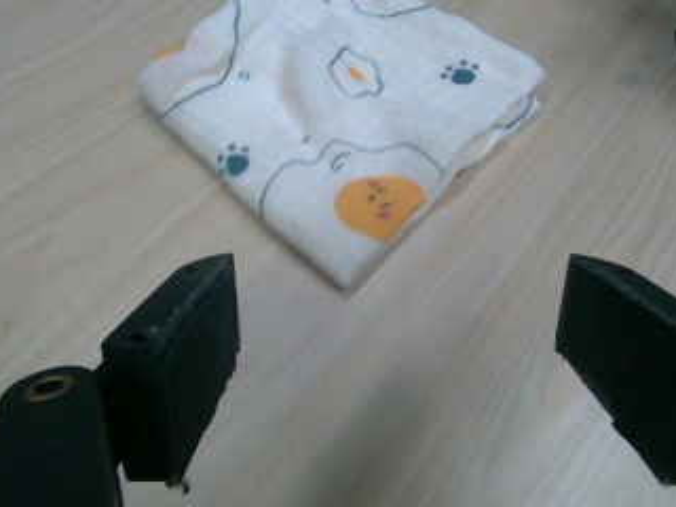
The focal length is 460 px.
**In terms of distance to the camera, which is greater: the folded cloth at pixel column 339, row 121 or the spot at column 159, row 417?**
Of the folded cloth at pixel column 339, row 121 and the spot at column 159, row 417, the one sitting further away is the folded cloth at pixel column 339, row 121.

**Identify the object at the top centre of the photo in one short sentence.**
It is a folded cloth with a printed pattern.

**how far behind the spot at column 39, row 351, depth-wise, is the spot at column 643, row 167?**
Compared with the spot at column 39, row 351, the spot at column 643, row 167 is farther from the lens by 41 mm.

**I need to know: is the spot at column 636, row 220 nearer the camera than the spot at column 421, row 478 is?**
No.

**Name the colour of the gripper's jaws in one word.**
Black

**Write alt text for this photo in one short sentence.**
A robot gripper's open jaws near a folded, patterned cloth on a wood-grain surface.

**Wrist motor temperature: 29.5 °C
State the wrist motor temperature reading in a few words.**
29.5 °C

